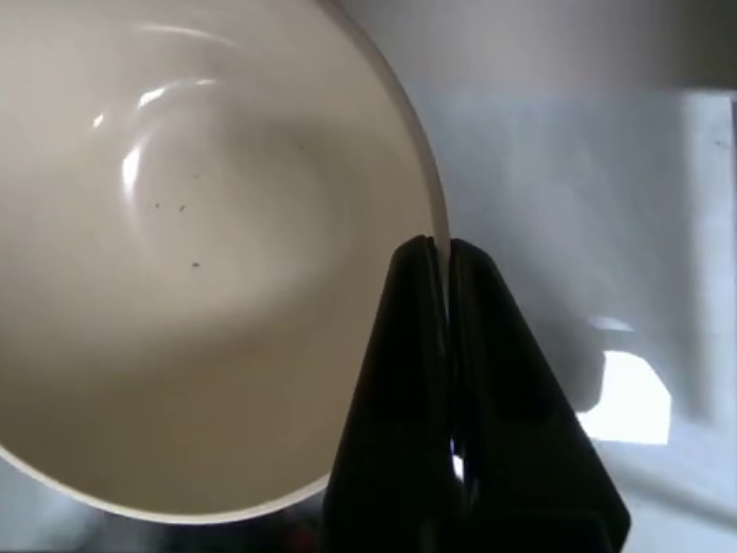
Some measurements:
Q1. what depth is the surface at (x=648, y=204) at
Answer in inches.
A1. That's 22.3 inches.

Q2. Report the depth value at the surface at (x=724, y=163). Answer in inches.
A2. Looks like 21.3 inches.

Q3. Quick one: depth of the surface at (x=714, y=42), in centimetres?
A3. It's roughly 39.5 centimetres from the lens.

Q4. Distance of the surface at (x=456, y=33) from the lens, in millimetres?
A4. The camera is 436 millimetres from the surface at (x=456, y=33).

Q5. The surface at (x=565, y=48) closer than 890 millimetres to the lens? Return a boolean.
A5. true

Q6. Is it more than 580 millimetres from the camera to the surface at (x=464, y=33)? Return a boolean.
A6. false

